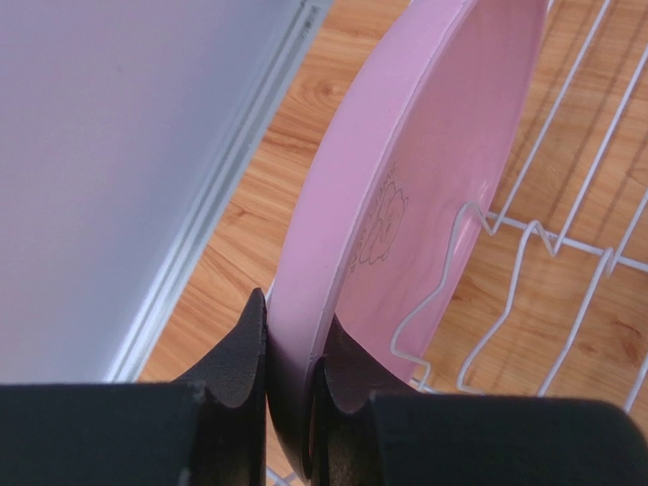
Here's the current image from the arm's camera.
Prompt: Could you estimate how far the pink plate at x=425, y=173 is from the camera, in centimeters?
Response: Roughly 19.8 cm

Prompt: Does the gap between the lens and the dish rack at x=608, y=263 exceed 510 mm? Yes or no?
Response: No

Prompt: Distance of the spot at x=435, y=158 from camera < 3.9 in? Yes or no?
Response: No

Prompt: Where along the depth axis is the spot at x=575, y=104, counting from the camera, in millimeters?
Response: Roughly 287 mm

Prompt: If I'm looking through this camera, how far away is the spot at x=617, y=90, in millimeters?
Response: Roughly 281 mm

